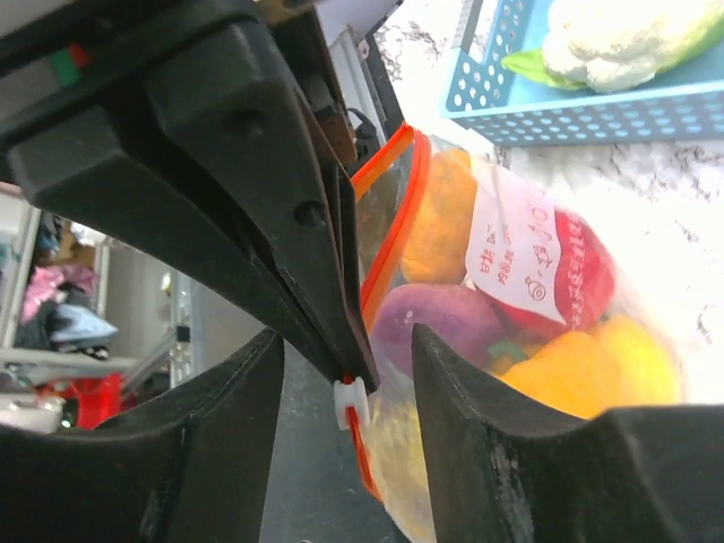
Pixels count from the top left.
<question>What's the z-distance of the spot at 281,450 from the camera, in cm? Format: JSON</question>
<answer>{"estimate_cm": 55.4}</answer>
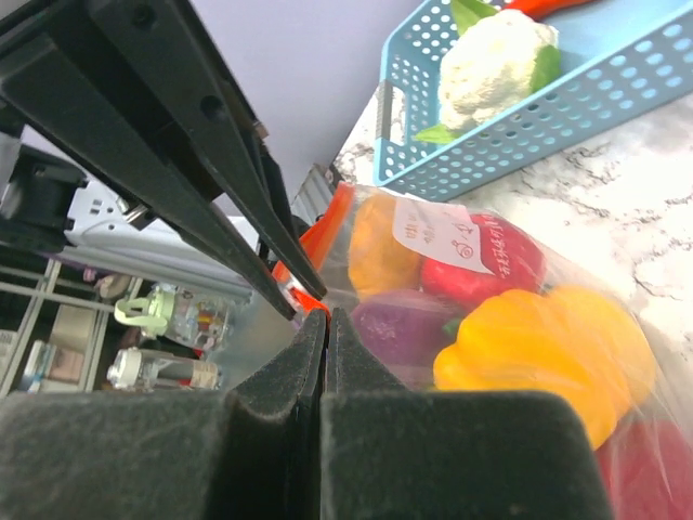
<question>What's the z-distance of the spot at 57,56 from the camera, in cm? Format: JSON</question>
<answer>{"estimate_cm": 12.3}</answer>
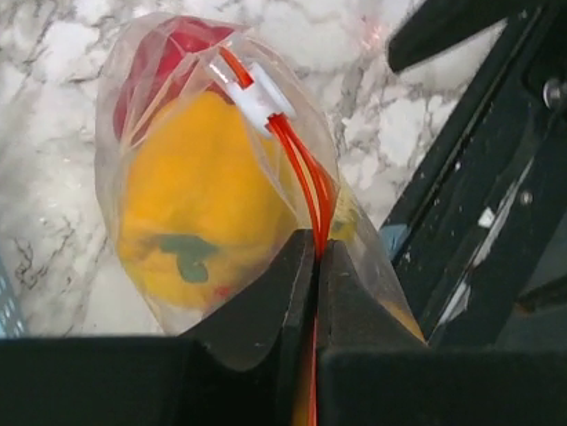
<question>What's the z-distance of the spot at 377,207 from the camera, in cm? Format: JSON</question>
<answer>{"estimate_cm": 43.0}</answer>
